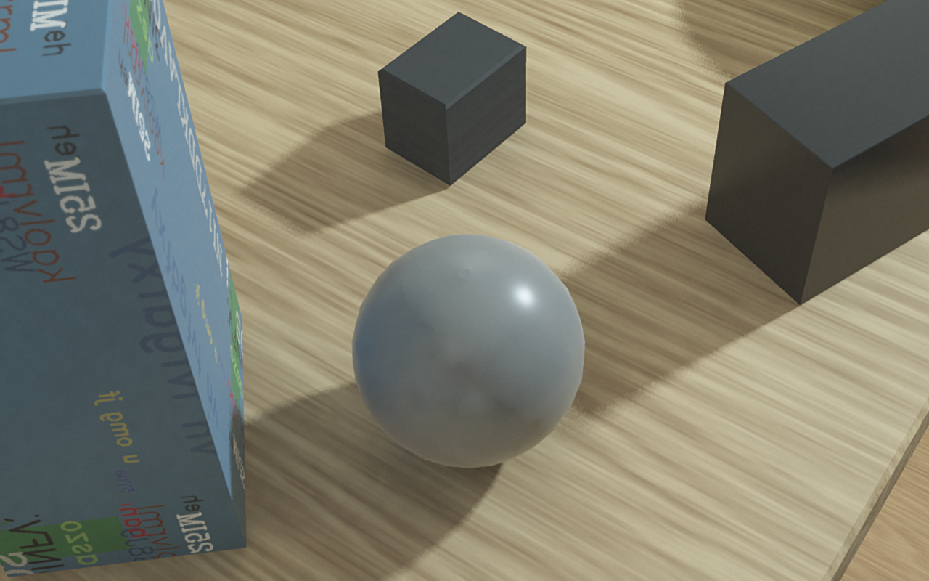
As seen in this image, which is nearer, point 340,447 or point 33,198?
point 33,198

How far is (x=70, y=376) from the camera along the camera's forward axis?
1.041 feet

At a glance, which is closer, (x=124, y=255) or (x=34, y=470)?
(x=124, y=255)

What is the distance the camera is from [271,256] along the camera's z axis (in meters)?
0.459

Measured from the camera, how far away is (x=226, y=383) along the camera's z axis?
1.256 ft

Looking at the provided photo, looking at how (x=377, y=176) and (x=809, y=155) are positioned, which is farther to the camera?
(x=377, y=176)

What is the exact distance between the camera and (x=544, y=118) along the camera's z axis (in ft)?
1.639

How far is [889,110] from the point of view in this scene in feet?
1.329

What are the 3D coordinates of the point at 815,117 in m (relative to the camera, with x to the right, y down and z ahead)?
(0.105, -0.052, 0.404)

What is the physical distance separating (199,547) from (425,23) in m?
0.245

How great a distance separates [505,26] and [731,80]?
0.142 m

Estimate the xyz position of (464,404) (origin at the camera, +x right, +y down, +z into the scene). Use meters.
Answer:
(0.000, 0.030, 0.356)

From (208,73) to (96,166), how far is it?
26.1 cm

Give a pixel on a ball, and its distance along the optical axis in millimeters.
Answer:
(468, 351), 354 millimeters

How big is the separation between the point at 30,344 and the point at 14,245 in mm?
33

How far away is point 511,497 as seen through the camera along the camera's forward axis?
393mm

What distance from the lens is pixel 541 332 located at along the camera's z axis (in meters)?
0.361

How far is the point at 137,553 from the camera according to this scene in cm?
38.0
